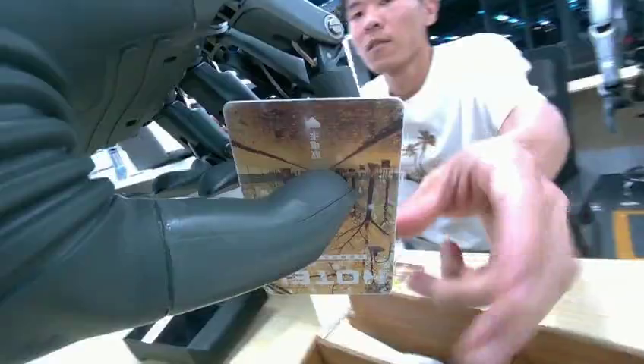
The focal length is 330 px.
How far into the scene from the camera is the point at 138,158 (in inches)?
30.74

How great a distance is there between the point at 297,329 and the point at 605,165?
109.75 inches

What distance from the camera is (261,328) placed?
1.452ft

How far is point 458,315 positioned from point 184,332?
385 millimetres

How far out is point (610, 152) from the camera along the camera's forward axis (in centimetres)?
225.6

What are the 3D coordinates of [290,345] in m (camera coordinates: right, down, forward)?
(-0.037, 0.193, 0.391)

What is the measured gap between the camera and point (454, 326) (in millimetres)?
172

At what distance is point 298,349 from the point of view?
14.86 inches

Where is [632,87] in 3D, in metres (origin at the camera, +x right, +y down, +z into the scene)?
(1.536, -0.477, 1.612)

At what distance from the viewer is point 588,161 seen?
234.9 centimetres

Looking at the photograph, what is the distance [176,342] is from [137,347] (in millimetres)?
62

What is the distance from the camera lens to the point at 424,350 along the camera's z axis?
0.621 feet

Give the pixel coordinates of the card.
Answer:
(315, 138)

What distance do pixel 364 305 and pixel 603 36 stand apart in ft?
6.64

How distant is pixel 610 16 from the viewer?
1.51m
